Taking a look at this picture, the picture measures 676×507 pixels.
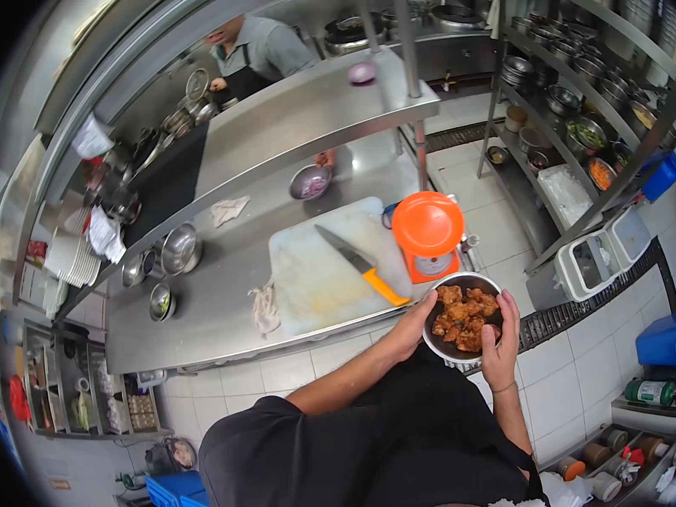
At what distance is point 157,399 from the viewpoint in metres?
1.700

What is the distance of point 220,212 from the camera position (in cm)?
99.8

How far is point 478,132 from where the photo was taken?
5.853 ft

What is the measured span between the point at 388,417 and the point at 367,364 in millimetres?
181

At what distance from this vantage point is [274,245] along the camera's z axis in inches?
33.07

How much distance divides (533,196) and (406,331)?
1.436 m

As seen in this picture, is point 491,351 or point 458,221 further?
point 458,221

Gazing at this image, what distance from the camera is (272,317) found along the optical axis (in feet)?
2.492

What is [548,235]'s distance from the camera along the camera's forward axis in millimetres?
1184

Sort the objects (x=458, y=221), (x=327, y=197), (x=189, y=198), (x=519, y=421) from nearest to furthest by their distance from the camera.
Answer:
(x=519, y=421) → (x=189, y=198) → (x=458, y=221) → (x=327, y=197)

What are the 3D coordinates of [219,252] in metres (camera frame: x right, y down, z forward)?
(-0.485, -0.004, 0.983)

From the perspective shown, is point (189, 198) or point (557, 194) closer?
point (189, 198)

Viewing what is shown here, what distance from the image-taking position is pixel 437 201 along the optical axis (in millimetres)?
540

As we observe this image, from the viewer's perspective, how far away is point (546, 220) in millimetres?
1186

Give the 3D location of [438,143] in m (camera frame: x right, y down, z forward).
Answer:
(0.807, -0.910, 1.885)

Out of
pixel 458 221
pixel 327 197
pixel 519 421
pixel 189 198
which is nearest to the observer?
pixel 519 421

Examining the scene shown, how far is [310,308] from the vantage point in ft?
2.398

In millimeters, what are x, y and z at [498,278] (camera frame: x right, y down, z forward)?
(1009, 160, 1408)

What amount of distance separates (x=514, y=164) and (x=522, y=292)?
838 millimetres

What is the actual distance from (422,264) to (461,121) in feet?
6.207

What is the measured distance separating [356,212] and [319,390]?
0.535m

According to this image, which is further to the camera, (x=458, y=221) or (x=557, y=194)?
(x=557, y=194)

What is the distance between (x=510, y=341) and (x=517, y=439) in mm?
199
